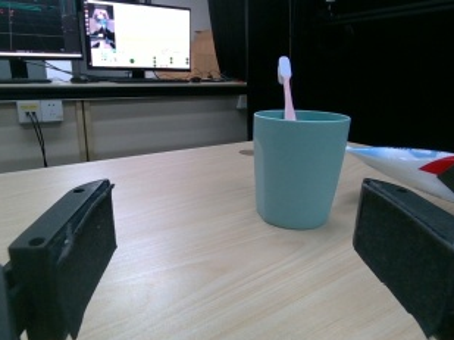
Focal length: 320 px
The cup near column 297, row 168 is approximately 0.075 m in width.
